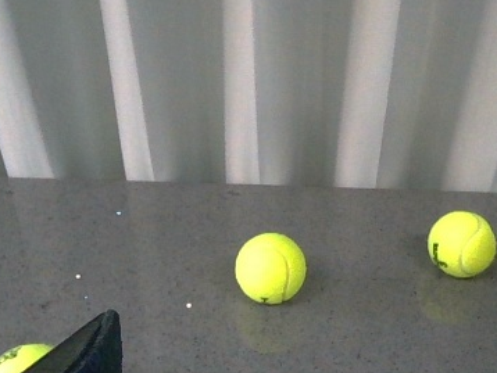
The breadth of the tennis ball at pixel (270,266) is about 2.6 inches.
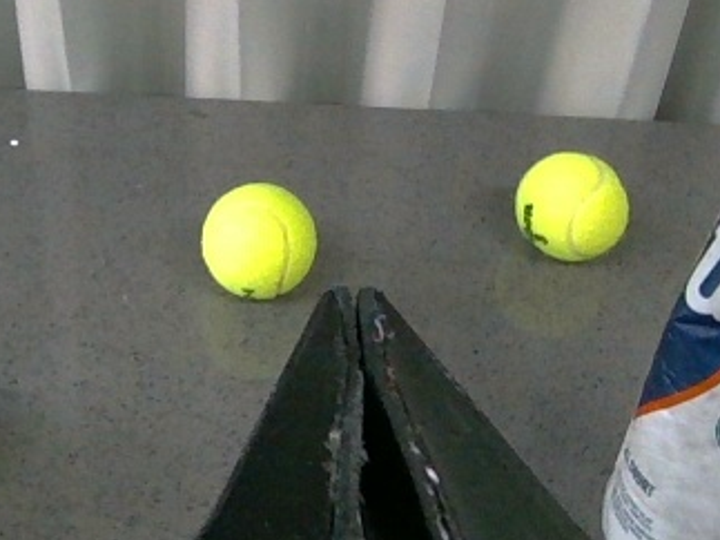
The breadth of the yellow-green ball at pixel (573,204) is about 2.6 inches.
